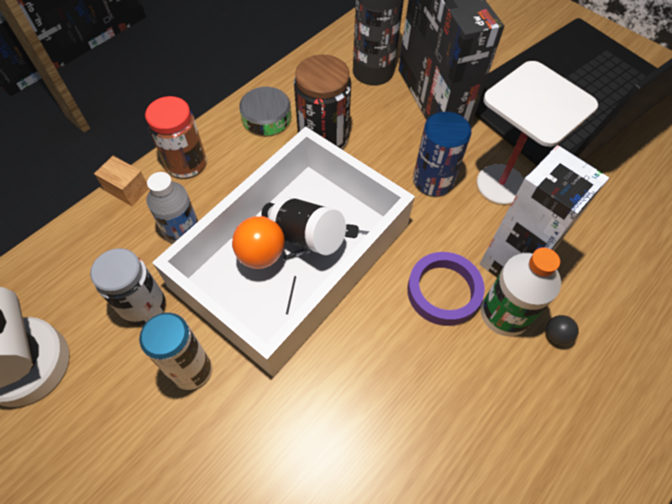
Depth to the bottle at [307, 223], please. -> 680 millimetres.
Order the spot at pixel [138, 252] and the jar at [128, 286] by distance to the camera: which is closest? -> The jar at [128, 286].
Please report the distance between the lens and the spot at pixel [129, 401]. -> 656 millimetres.
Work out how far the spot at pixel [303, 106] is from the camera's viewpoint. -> 765 millimetres.
